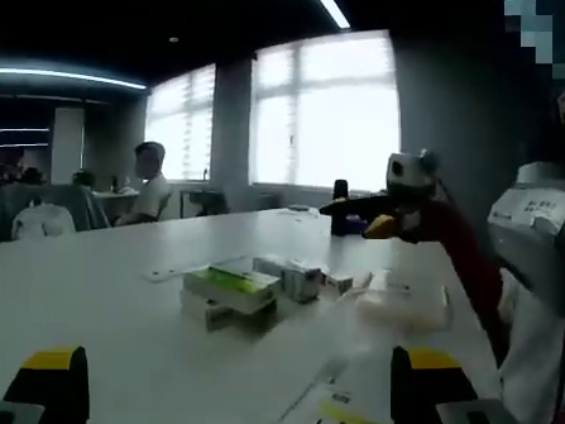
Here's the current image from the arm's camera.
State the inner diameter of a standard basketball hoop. A standard basketball hoop is 18 inches (about 46 cm) across on the inside.
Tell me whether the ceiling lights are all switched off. No, some are on.
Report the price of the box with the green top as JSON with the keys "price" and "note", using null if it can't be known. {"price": null, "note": "The price can't be told from the photo."}
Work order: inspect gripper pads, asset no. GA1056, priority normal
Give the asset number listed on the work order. GA1056
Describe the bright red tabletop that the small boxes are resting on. The tabletop the boxes are resting on is white, not bright red.
What's nearer the camera in this picture, the surface at (x=221, y=406) or the white bench at (x=97, y=310)? the surface at (x=221, y=406)
